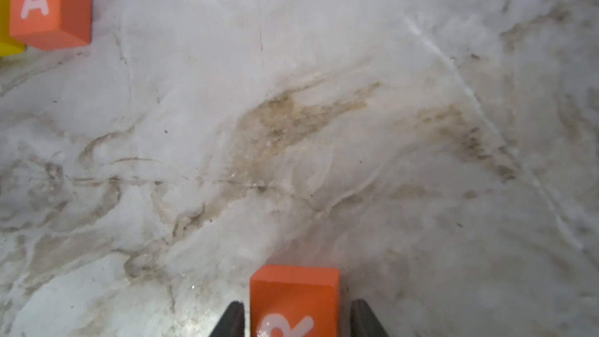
Prompt: Must the jaws be moved left so they line up with the block at (50, 4)?
a. No
b. Yes
Response: b. Yes

Prompt: Along the approach direction, how far is the block at (50, 4) past the fingertips?
a. 12.5 centimetres
b. 7.1 centimetres
Response: b. 7.1 centimetres

Prompt: In the wrist camera image, does the gripper need to move up or down to point straight at the block at (50, 4)?
a. down
b. up
Response: b. up

